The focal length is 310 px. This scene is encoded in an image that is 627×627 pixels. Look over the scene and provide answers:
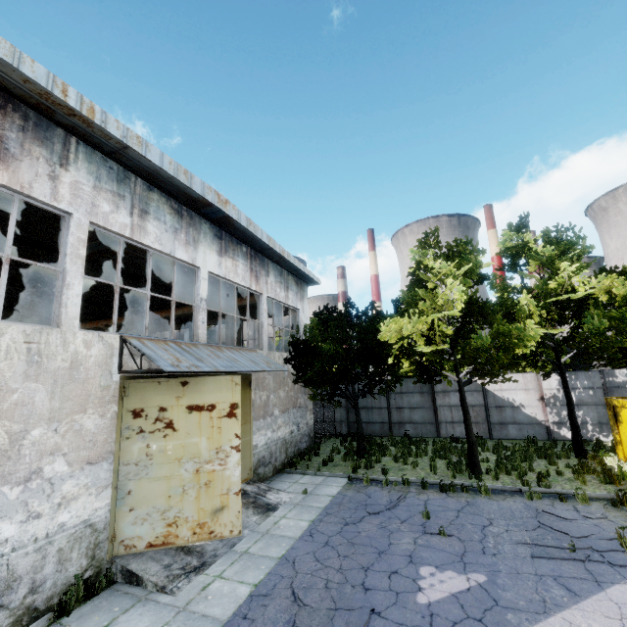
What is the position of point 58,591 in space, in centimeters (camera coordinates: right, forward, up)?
(-491, 603, -534)

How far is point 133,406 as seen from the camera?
25.2 ft

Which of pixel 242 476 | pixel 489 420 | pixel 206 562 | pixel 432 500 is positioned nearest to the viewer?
pixel 206 562

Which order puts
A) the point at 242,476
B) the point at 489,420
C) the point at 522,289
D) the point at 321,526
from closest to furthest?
the point at 321,526 → the point at 242,476 → the point at 522,289 → the point at 489,420

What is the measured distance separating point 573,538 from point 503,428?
1189 centimetres

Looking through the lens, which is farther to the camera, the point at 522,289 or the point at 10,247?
the point at 522,289

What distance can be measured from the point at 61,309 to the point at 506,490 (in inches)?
554

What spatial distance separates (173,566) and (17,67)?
34.6 feet

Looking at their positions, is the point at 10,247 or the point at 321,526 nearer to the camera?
the point at 10,247

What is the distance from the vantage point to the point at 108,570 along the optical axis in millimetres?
6910

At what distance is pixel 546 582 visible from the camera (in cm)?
611

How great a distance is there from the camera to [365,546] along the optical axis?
771 cm

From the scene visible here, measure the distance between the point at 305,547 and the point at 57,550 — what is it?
17.1 ft

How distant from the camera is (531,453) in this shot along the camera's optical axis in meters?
14.6

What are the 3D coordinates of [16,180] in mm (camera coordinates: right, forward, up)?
(-5861, 6180, 2617)

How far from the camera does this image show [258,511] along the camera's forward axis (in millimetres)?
9781

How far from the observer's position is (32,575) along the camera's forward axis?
571 cm

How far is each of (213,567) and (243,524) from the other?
1.91m

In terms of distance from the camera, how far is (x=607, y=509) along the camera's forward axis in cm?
898

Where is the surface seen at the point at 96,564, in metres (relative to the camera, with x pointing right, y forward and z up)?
(-4.64, 6.71, -5.38)

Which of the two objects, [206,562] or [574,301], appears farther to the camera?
[574,301]

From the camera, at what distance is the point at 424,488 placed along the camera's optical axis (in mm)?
11219

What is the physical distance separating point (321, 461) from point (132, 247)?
1323 cm
